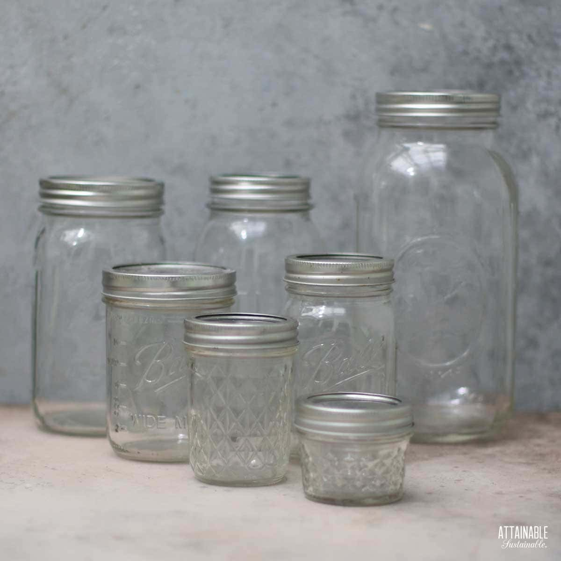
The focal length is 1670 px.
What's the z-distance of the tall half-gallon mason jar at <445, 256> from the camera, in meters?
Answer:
About 1.173 meters
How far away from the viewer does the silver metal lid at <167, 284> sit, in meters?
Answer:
About 1.072 meters
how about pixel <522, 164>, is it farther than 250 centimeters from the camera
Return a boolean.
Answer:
False
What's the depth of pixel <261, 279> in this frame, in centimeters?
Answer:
About 120.8 centimeters
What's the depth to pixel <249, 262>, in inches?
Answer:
About 47.6 inches
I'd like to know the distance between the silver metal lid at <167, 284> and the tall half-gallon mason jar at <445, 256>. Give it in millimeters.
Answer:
About 215 millimeters
